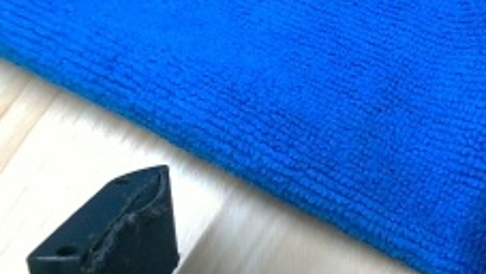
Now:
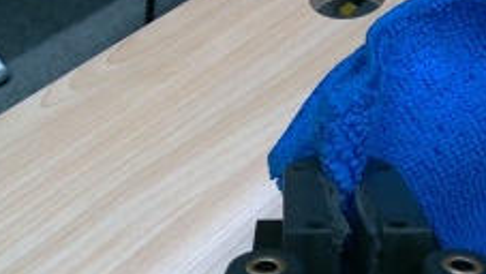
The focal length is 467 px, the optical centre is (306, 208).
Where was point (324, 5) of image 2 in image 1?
out of view
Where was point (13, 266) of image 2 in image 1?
out of view
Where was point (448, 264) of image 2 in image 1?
on the gripper
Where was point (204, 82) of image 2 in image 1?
out of view
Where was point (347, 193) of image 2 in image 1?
moved
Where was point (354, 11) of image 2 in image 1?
out of view
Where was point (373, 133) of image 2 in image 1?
moved
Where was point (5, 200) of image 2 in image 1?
out of view
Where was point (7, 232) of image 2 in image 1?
out of view
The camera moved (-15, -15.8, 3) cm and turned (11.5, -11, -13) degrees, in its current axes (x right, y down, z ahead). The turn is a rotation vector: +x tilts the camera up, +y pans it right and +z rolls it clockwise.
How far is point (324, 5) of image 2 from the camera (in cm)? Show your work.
Match in image 1: out of view, so can't triangulate
Depth ≈ 31.7 cm
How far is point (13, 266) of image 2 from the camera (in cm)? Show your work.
Match in image 1: out of view, so can't triangulate
Depth ≈ 21.4 cm
